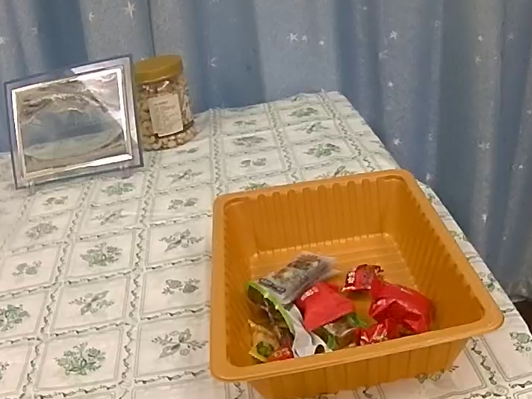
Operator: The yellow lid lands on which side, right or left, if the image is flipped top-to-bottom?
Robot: Left.
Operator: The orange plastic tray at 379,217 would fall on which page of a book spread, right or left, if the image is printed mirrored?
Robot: Left.
